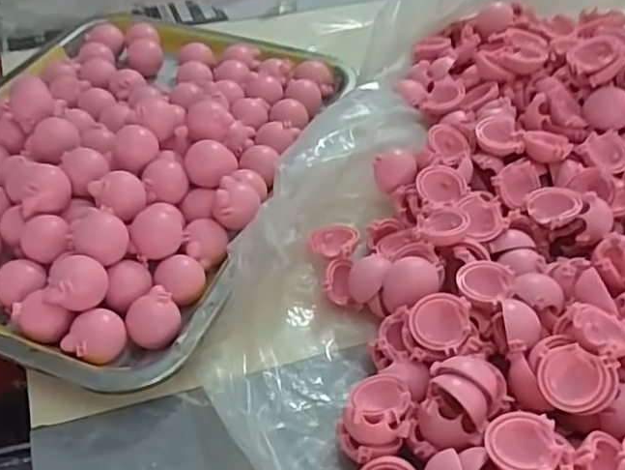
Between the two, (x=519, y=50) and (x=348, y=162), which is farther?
(x=519, y=50)

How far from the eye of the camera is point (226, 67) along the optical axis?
0.51 meters

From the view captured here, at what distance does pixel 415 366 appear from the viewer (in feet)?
1.05

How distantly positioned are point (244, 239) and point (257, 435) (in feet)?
0.36

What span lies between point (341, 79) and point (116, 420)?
0.32 m

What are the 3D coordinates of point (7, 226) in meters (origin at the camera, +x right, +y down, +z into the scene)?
(-0.182, -0.005, 0.375)

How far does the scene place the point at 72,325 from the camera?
32.4 centimetres

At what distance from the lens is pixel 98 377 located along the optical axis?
0.31 meters

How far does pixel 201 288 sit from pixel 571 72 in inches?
11.05

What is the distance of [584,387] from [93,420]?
23.7 cm

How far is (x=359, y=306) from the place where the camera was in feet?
1.23

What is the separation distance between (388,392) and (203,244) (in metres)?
0.14

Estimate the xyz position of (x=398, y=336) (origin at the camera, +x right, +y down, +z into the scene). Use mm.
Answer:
(45, 53, 335)

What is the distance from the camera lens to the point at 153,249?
358mm

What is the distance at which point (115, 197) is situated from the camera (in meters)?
0.37

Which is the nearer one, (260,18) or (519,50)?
(519,50)

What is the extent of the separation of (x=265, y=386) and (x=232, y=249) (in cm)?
8.0

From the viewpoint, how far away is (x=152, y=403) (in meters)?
0.32

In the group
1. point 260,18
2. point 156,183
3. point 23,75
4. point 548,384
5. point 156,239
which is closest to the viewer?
point 548,384

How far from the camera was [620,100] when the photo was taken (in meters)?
0.43

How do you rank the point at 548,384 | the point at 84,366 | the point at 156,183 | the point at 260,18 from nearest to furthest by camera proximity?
1. the point at 548,384
2. the point at 84,366
3. the point at 156,183
4. the point at 260,18

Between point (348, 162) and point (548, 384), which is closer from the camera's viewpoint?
point (548, 384)

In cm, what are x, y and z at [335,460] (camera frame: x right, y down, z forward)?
(1.1, 11.0, 30.4)
